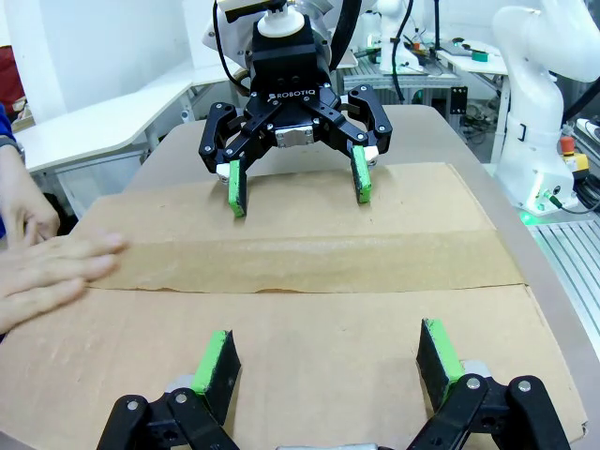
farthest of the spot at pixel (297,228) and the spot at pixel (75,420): The spot at pixel (297,228)
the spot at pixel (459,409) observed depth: 79 millimetres
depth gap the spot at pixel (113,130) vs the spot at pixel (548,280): 495 millimetres
